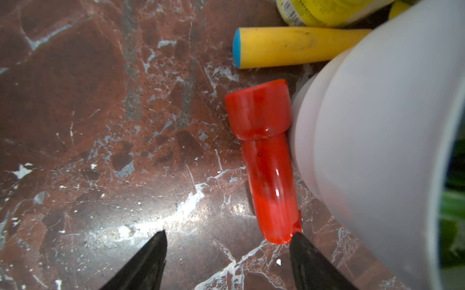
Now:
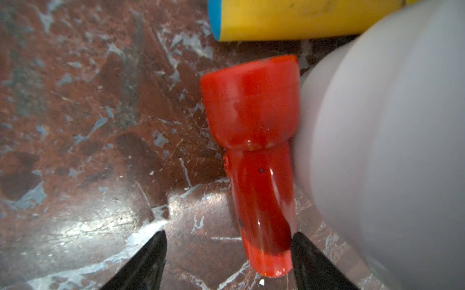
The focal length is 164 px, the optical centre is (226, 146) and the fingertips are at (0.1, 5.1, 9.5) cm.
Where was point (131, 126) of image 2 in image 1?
[186, 126]
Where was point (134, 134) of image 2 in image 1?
[187, 132]
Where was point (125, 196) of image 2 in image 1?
[179, 174]
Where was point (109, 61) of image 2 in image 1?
[176, 86]
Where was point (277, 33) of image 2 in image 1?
[278, 62]
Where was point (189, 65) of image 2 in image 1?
[223, 86]
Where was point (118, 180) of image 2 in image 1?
[175, 162]
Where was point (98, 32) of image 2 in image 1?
[171, 70]
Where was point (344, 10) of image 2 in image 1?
[324, 44]
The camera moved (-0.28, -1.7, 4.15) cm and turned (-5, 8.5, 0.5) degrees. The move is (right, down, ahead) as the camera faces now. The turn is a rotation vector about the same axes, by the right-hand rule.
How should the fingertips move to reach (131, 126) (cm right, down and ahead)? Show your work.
In image 1: (186, 126)
Lens distortion: small
Corrected for the turn = (186, 126) rotated by (5, -8.5, -0.5) degrees = (158, 110)
Disparity in x = 158 − 131 = 27 px
Pixels from centre = 158 − 226 = -68 px
Depth = (focal length × move right − pixels from centre × move ahead) ÷ disparity = (164 × (-0.28) − (-68) × 4.15) ÷ 27 = (-45.92 − (-282.2)) ÷ 27 = 236.28 ÷ 27 = 8.8 cm
Right of the camera = (x − centre x) × depth ÷ focal length = (131 − 226) × 8.8 ÷ 164 = -5.1 cm
Down from the camera = (y − centre y) × depth ÷ focal length = (126 − 146) × 8.8 ÷ 164 = -1.1 cm
From the fingertips = (right, down, depth) − fingertips = (-5.1, -1.1, 8.8) − (0.1, 5.1, 9.5) = (-5.2, -6.2, -0.7) cm
Between the fingers? no
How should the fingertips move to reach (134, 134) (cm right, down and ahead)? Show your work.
In image 1: (187, 132)
Lens distortion: small
Corrected for the turn = (187, 132) rotated by (5, -8.5, -0.5) degrees = (159, 117)
Disparity in x = 159 − 134 = 25 px
Pixels from centre = 159 − 226 = -67 px
Depth = (focal length × move right − pixels from centre × move ahead) ÷ disparity = (164 × (-0.28) − (-67) × 4.15) ÷ 25 = (-45.92 − (-278.05)) ÷ 25 = 232.13 ÷ 25 = 9.3 cm
Right of the camera = (x − centre x) × depth ÷ focal length = (134 − 226) × 9.3 ÷ 164 = -5.2 cm
Down from the camera = (y − centre y) × depth ÷ focal length = (134 − 146) × 9.3 ÷ 164 = -0.7 cm
From the fingertips = (right, down, depth) − fingertips = (-5.2, -0.7, 9.3) − (0.1, 5.1, 9.5) = (-5.3, -5.8, -0.2) cm
Between the fingers? no
